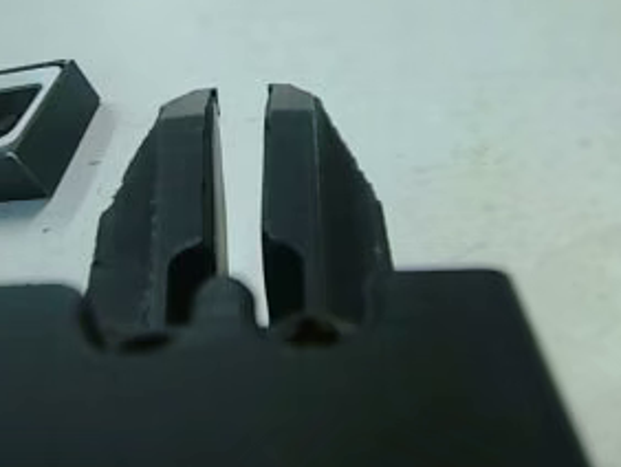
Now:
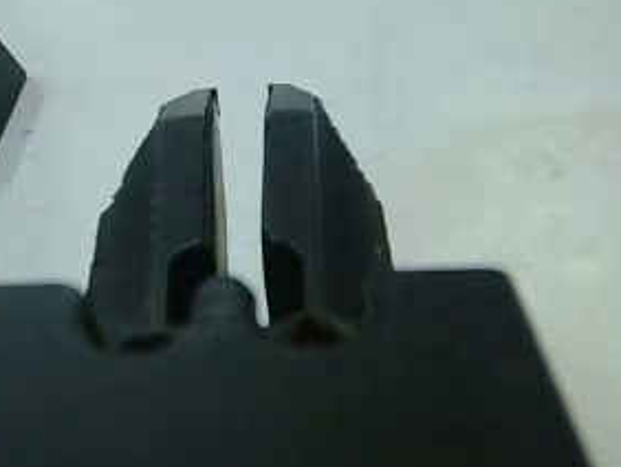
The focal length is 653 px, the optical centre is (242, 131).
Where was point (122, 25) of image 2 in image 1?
[201, 56]
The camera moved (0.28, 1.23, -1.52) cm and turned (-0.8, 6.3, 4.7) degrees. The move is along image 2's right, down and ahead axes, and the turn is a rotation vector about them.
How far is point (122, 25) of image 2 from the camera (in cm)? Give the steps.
Match in image 1: (201, 56)
Lens distortion: small
Corrected for the turn = (201, 56) rotated by (0.8, -6.3, -4.7) degrees = (122, 52)
Disparity in y = 52 - 25 = 27 px
Pixels from centre = 52 - 131 = -79 px
Depth = (focal length × move down - pixels from centre × move ahead) / disparity = (653 × 1.23 - (-79) × (-1.52)) / 27 = (803.19 - 120.08) / 27 = 683.11 / 27 = 25.3 cm
